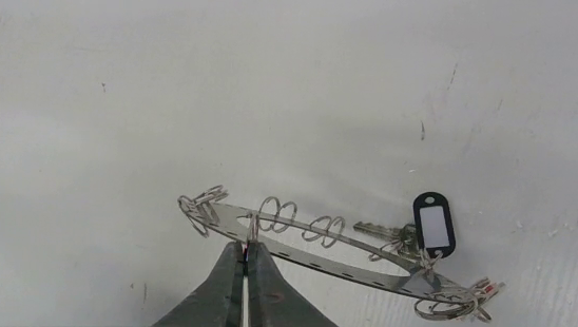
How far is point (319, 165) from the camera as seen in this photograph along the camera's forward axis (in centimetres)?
34.8

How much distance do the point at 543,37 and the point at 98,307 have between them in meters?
0.415

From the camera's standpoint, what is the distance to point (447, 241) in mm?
299

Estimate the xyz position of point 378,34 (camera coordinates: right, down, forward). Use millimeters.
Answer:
(65, -95, 350)

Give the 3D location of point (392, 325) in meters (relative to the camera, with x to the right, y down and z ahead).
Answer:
(0.069, 0.108, 0.303)

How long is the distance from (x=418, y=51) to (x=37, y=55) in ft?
1.421

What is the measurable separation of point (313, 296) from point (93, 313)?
0.225m

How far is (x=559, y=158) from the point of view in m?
0.285

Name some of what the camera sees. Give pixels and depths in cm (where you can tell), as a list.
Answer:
- black-tagged key (435,228): 30.4 cm
- keyring (324,229)

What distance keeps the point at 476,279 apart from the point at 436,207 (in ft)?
0.167

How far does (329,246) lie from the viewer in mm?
332

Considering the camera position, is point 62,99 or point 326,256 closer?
point 326,256

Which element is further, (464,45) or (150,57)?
(150,57)

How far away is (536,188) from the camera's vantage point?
0.287 metres

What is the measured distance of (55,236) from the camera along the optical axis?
45.2 centimetres

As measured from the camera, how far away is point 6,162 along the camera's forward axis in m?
0.510

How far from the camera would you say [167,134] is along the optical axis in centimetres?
41.5

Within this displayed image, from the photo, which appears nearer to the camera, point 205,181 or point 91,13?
point 205,181
